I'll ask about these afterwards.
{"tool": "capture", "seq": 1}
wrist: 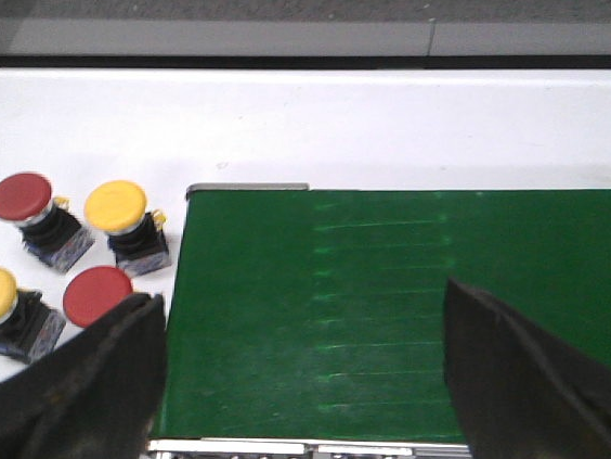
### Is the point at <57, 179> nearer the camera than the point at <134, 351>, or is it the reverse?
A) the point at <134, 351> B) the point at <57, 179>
A) the point at <134, 351>

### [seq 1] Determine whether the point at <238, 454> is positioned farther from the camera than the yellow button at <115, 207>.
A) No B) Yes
A) No

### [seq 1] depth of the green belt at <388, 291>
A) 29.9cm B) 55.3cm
A) 29.9cm

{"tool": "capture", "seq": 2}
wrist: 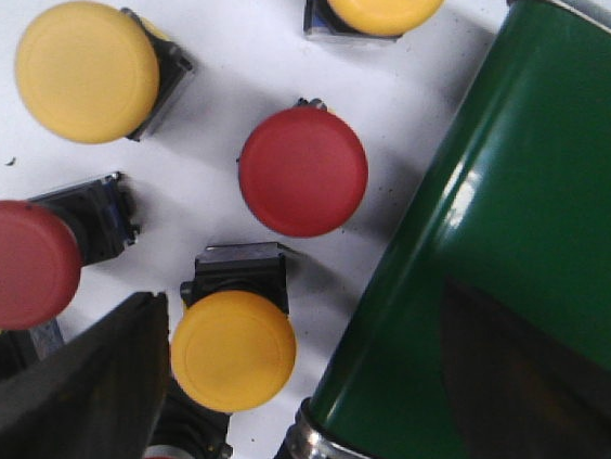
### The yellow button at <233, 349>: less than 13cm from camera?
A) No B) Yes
A) No

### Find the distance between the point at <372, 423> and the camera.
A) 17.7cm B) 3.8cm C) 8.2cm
A) 17.7cm

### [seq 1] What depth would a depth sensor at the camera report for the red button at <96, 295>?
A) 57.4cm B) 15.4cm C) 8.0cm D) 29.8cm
D) 29.8cm

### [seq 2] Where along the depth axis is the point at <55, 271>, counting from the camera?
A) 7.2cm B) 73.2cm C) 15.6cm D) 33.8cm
C) 15.6cm

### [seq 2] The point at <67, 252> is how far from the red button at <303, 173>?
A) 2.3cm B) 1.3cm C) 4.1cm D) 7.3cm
D) 7.3cm

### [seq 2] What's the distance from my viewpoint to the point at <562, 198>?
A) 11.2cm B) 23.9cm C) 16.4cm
C) 16.4cm

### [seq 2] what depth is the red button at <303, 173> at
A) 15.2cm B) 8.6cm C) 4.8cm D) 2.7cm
A) 15.2cm

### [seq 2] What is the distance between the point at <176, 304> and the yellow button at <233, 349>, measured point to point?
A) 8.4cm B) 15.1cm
A) 8.4cm

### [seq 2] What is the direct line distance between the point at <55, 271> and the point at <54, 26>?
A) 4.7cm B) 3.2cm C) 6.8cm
C) 6.8cm

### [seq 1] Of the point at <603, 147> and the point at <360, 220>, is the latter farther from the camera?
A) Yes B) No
B) No

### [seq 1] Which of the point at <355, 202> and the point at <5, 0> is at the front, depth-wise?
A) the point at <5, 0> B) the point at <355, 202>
B) the point at <355, 202>

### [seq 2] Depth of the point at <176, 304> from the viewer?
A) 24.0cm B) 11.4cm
A) 24.0cm

